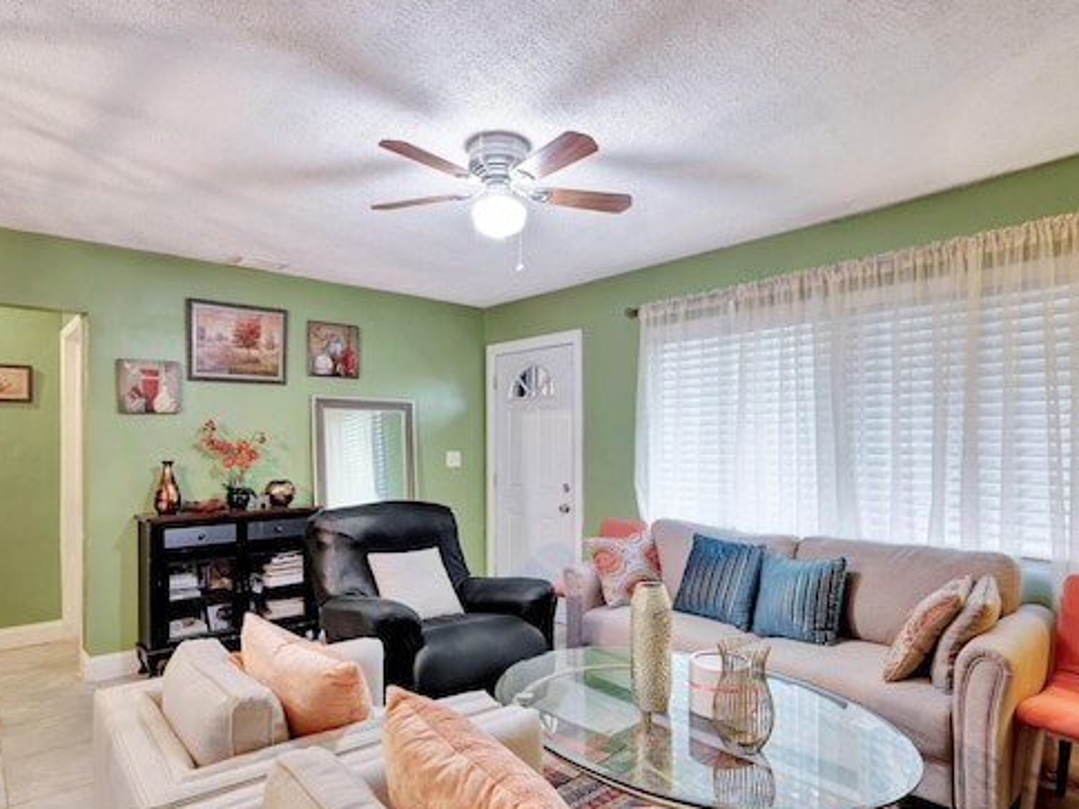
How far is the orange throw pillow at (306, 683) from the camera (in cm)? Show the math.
Edge pixels: (239, 656), (369, 714)
Actual size ≈ 31.9 cm
Apparent size = √((369 − 239)² + (714 − 656)²) = 142 px
Focal length ≈ 660 px
Distance = focal length × actual size / apparent size = 660 × 31.9 / 142 = 148.3 cm
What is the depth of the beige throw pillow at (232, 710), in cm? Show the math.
Edge pixels: (200, 639), (236, 757)
Actual size ≈ 26.4 cm
Apparent size = √((236 − 200)² + (757 − 639)²) = 123 px
Distance = focal length × actual size / apparent size = 660 × 26.4 / 123 = 141.7 cm
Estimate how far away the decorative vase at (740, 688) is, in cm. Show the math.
Edge pixels: (744, 637), (744, 753)
Actual size ≈ 31.7 cm
Apparent size = 753 − 637 = 116 px
Distance = focal length × actual size / apparent size = 660 × 31.7 / 116 = 180.4 cm
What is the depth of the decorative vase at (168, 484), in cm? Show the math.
Edge pixels: (165, 460), (167, 515)
Actual size ≈ 32.0 cm
Apparent size = √((167 − 165)² + (515 − 460)²) = 55 px
Distance = focal length × actual size / apparent size = 660 × 32.0 / 55 = 384.0 cm
